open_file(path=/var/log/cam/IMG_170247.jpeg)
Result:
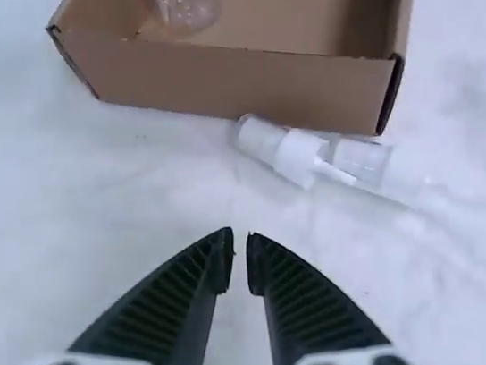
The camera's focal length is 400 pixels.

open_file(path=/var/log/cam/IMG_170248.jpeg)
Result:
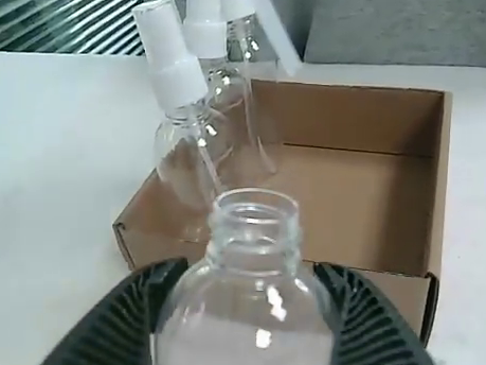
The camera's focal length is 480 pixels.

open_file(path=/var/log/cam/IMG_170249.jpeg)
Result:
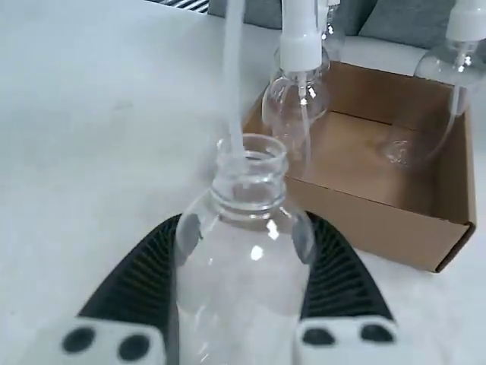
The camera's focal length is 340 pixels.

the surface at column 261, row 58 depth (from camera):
20.0 in.
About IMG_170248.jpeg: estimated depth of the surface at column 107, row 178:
14.2 in.
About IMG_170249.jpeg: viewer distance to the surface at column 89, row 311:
3.2 in.
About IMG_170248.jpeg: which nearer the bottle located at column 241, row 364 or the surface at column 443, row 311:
The bottle located at column 241, row 364.
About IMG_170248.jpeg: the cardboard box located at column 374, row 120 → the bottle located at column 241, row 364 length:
9.8 in.
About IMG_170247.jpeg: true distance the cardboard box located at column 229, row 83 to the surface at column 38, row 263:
4.8 in.
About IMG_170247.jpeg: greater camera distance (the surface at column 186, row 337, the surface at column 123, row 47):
The surface at column 123, row 47.
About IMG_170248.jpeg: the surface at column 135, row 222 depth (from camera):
10.0 in.
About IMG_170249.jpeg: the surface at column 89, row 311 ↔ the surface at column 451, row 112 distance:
10.8 in.
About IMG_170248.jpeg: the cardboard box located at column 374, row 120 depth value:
12.8 in.
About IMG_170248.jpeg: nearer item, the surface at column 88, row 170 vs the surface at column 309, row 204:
The surface at column 309, row 204.
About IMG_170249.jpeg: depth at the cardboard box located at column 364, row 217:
8.9 in.
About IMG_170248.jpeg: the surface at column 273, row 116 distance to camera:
13.9 in.
